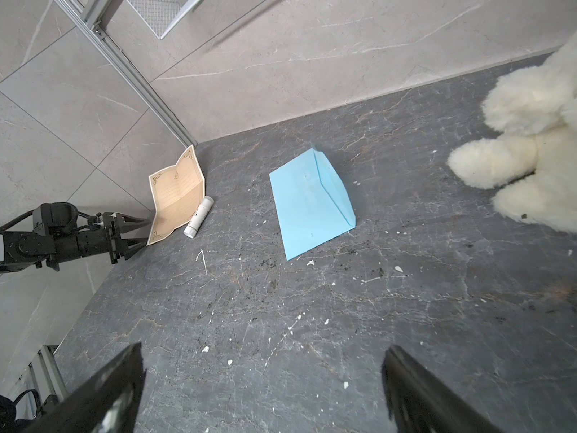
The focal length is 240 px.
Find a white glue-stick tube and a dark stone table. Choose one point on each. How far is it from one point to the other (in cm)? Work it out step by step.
White glue-stick tube: at (198, 217), depth ≈ 55.3 cm
Dark stone table: at (307, 318), depth ≈ 30.5 cm
Gap across the image ≈ 23.6 cm
Depth gap = 55.3 − 30.5 = 24.8 cm
Total distance = √(gap across the image² + depth gap²) = √(23.6² + 24.8²) = 34.2 cm
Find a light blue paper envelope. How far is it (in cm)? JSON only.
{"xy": [311, 209], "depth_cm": 40.4}
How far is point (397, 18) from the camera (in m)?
0.40
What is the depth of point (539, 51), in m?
0.35
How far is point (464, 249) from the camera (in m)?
0.26
